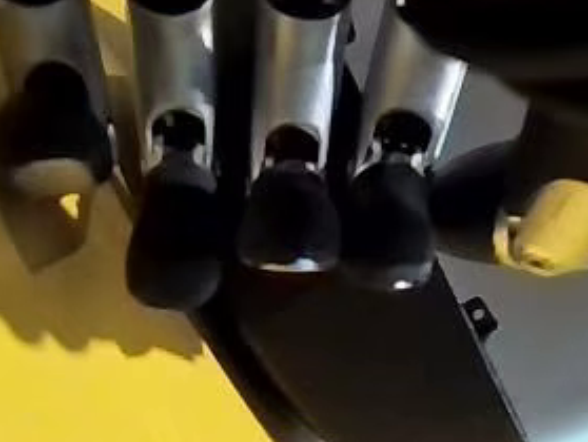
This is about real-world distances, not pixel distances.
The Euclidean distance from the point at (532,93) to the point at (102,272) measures nine centimetres.
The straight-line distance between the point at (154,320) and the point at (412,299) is six centimetres.
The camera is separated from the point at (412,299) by fifteen centimetres.
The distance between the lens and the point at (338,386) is sixteen centimetres.
